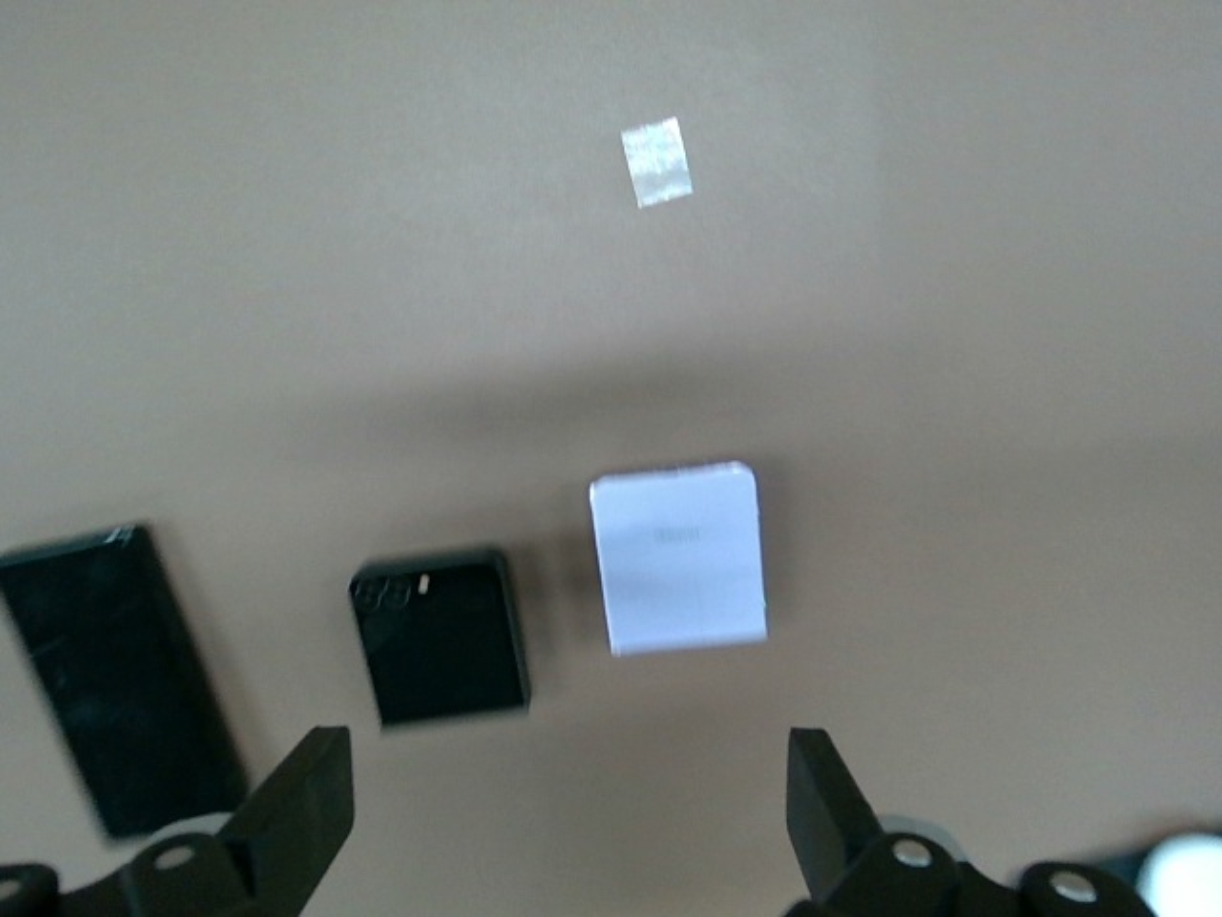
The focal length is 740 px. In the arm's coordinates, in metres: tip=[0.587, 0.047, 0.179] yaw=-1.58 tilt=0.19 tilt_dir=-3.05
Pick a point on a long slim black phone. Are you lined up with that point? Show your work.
Long slim black phone: at (90, 600)
Going straight down, the gripper lands at: (585, 497)
Gap right in the picture ≈ -0.230 m
Gap up in the picture ≈ -0.043 m
Picture right, in the arm's axes = (cos(yaw), sin(yaw)) = (cos(-1.58), sin(-1.58)) = (-0.009, -1.000)
Picture up, in the arm's axes = (-sin(yaw), cos(yaw)) = (1.000, -0.009)
Move = gap right × picture right + gap up × picture up = -0.230 × (-0.009, -1.000) + (-0.043) × (1.000, -0.009) = (-0.041, 0.230) m
Target = tip + move = (0.587, 0.047) + (-0.041, 0.230) = (0.546, 0.277) m
Distance to move = √((-0.041)² + 0.230²) = 0.234 m
Lined up (within 0.02 m)? 0.234 ≥ 0.02, so no
